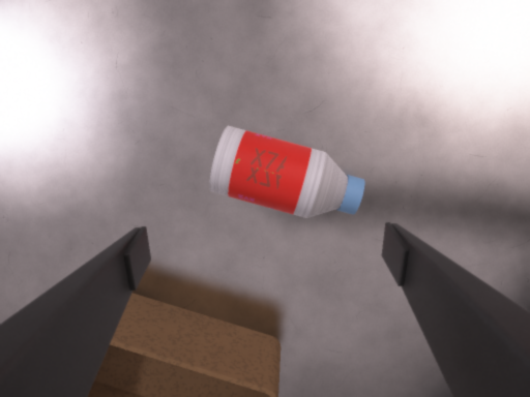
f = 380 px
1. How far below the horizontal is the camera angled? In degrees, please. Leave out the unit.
82
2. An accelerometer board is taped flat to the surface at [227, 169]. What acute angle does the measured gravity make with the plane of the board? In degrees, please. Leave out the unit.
82
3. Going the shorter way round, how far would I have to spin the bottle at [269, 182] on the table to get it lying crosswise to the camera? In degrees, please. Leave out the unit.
15
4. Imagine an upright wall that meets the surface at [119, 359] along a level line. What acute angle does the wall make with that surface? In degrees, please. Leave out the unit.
90
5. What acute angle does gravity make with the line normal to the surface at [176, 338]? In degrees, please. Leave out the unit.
90
